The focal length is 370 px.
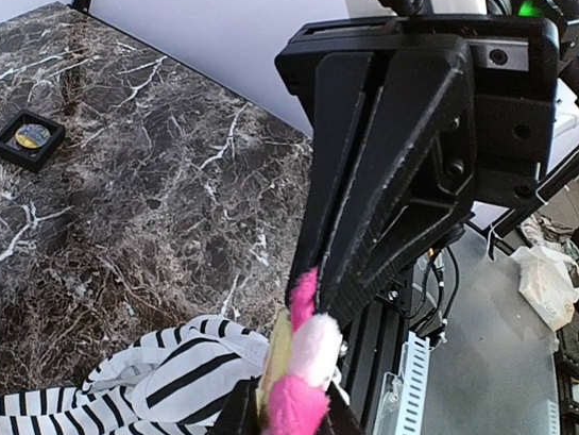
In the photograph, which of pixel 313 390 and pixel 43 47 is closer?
pixel 313 390

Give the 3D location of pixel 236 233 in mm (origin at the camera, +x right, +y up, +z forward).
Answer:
(-62, -19, 425)

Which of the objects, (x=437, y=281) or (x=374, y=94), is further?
(x=437, y=281)

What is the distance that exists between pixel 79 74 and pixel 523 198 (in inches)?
22.13

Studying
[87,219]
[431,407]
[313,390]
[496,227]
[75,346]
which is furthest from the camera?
[496,227]

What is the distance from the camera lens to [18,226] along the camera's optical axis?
0.295 m

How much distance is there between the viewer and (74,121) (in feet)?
1.324

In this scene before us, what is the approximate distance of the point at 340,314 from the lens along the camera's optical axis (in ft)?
0.310

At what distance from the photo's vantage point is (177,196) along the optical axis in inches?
16.37

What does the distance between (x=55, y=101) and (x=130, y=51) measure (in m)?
0.194

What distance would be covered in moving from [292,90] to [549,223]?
4.300 m

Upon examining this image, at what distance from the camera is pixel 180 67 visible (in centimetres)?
57.6

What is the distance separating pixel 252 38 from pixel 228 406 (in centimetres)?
61.7

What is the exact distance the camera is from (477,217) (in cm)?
69.8

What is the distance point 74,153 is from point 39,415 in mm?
293

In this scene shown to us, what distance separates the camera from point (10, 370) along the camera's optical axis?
0.221m

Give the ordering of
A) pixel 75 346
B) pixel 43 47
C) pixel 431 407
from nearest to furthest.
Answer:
pixel 75 346 < pixel 431 407 < pixel 43 47

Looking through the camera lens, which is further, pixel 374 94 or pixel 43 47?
pixel 43 47

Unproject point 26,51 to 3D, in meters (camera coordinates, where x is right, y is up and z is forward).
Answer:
(-0.415, 0.259, 0.427)

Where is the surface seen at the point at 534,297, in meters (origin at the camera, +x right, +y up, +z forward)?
(0.512, -0.170, 0.631)

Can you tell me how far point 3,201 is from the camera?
0.979ft

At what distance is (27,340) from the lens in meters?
0.244

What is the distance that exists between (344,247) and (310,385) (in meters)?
0.035
